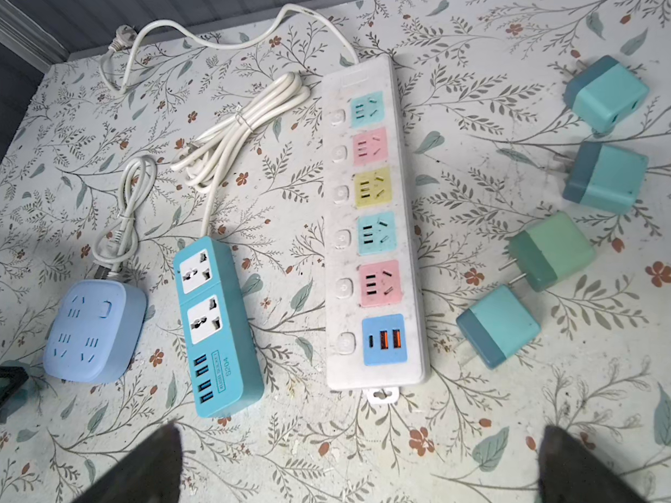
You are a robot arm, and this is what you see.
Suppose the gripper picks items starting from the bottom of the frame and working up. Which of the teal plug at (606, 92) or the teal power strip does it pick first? The teal power strip
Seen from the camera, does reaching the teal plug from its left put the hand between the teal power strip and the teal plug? Yes
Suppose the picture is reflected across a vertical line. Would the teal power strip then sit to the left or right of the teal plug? Right
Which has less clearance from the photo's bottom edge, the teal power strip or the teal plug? The teal power strip
